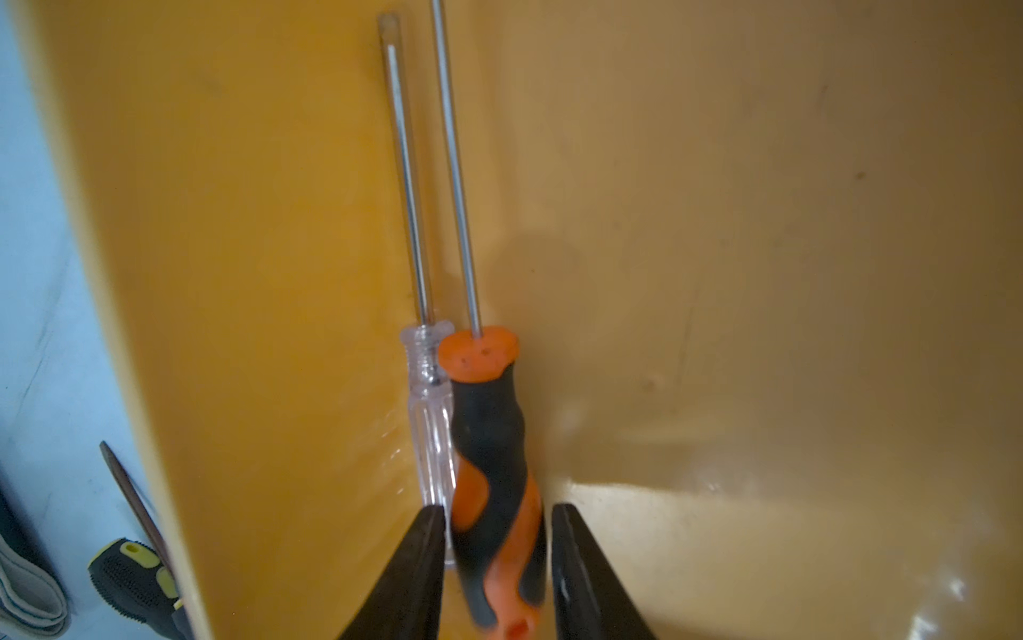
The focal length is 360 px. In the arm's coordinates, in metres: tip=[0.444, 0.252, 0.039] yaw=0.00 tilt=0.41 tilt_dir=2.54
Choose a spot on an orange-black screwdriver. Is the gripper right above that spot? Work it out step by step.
Orange-black screwdriver: at (490, 443)
Going straight down, the gripper lands at: (501, 524)
Offset right in the picture ≈ -0.001 m
Offset up in the picture ≈ 0.026 m
Picture right, in the arm's axes = (cos(yaw), sin(yaw)) = (cos(0.00), sin(0.00)) = (1.000, 0.000)
Picture up, in the arm's axes = (-sin(yaw), cos(yaw)) = (0.000, 1.000)
Move = offset right × picture right + offset up × picture up = -0.001 × (1.000, 0.000) + 0.026 × (0.000, 1.000) = (-0.001, 0.026) m
New position = tip + move = (0.444, 0.252) + (-0.001, 0.026) = (0.443, 0.278) m
Distance to move = √((-0.001)² + 0.026²) = 0.026 m
Lined up (within 0.02 m)? 0.026 ≥ 0.02, so no
